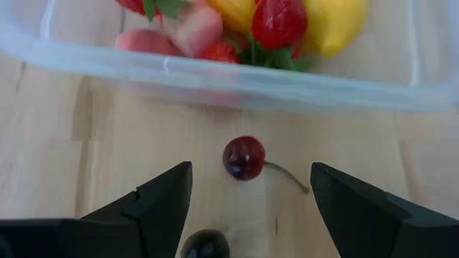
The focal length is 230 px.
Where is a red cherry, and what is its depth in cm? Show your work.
Location: (244, 158)
Edge pixels: (243, 136), (243, 180)
Size in the image = 180 - 136 = 44 px
True size ~ 2.3 cm
Distance from the camera = focal length * true size / size in the image = 230 * 2.3 / 44 = 12.0 cm
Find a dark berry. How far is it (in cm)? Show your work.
Location: (206, 244)
Edge pixels: (184, 243), (228, 243)
Size in the image = 228 - 184 = 44 px
True size ~ 2.2 cm
Distance from the camera = focal length * true size / size in the image = 230 * 2.2 / 44 = 11.5 cm
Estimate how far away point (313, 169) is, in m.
0.106
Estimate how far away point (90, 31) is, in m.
0.150
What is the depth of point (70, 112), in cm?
13.6
